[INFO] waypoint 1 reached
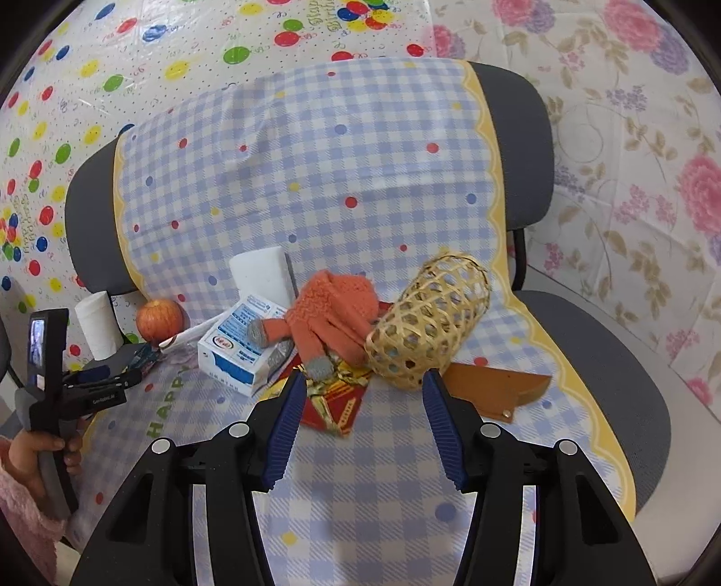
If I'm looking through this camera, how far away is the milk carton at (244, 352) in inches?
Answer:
9.6 inches
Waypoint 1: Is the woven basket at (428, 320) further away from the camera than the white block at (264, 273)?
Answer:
no
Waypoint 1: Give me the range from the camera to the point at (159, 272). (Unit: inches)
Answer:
13.3 inches
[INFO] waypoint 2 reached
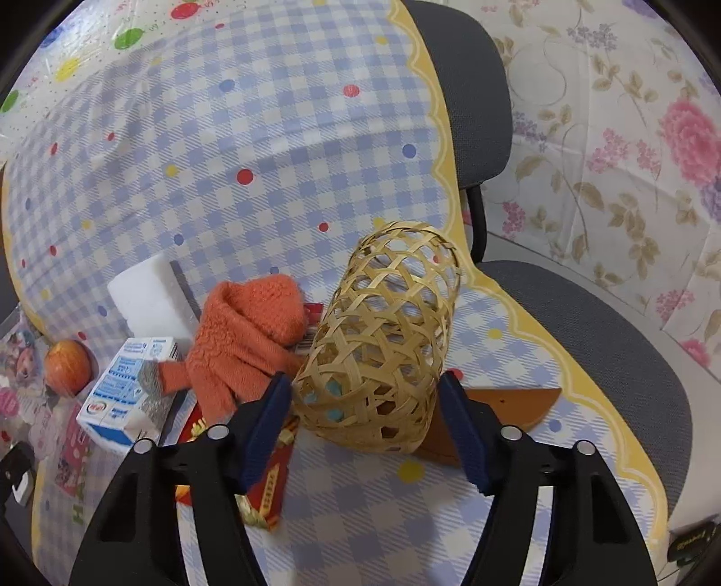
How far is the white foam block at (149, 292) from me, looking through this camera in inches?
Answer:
7.6 inches
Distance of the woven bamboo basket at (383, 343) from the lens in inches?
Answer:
4.6 inches
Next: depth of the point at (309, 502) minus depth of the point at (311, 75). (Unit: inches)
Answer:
-2.5 inches
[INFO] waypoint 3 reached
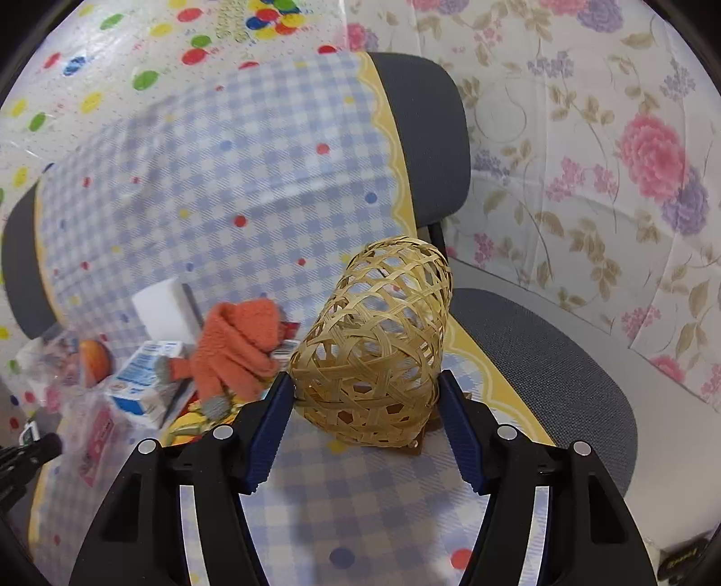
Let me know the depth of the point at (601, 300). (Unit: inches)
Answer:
11.8 inches
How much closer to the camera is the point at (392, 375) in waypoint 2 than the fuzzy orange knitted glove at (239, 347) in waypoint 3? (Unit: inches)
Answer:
5.3 inches
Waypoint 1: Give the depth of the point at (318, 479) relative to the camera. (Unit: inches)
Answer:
6.7 inches
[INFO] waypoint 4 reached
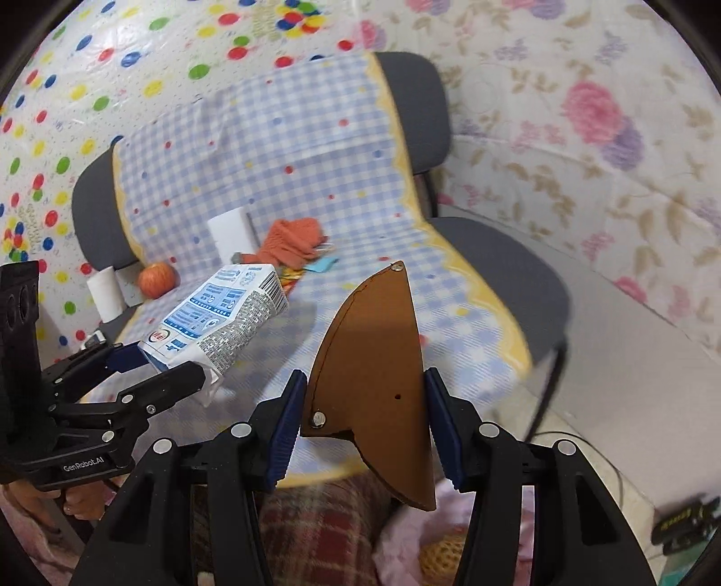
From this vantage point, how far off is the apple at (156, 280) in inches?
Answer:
16.6 inches
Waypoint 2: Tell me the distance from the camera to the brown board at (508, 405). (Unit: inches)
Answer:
5.5 inches
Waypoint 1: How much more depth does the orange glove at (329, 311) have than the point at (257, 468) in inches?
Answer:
9.0 inches
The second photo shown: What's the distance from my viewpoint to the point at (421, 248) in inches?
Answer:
6.9 inches
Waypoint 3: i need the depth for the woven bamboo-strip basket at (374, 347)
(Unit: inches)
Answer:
4.2 inches
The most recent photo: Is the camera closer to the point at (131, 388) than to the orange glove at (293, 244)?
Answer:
yes
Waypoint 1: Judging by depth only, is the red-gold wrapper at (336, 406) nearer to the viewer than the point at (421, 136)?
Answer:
yes
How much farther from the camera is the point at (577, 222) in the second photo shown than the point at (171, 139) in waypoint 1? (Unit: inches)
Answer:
1.6 inches
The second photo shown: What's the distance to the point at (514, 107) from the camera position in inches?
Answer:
11.3 inches
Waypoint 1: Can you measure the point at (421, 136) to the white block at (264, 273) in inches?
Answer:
10.3 inches
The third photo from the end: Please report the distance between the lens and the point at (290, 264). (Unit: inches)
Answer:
10.5 inches
